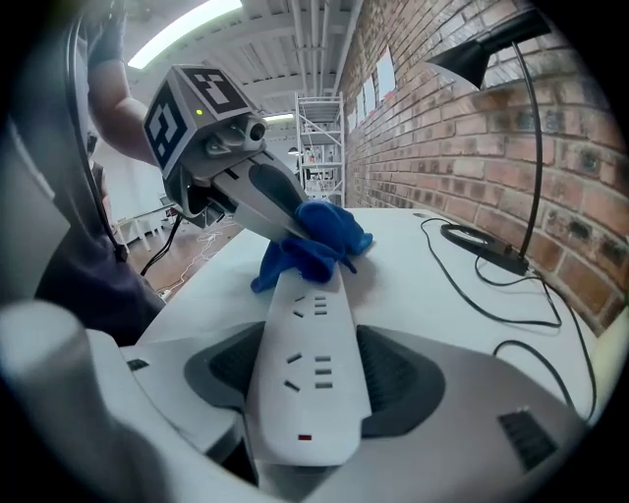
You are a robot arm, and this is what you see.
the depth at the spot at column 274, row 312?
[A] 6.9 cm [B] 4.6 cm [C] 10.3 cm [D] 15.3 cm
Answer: C
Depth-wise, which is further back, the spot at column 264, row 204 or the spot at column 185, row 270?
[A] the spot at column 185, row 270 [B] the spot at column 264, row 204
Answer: A
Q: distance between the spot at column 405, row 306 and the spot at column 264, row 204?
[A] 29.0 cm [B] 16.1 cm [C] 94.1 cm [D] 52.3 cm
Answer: B
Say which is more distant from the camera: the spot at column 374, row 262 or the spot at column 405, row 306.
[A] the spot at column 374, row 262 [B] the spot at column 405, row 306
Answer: A
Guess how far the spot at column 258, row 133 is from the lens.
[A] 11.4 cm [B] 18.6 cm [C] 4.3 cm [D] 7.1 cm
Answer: A
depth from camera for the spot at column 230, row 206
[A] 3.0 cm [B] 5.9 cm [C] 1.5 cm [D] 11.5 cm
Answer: D
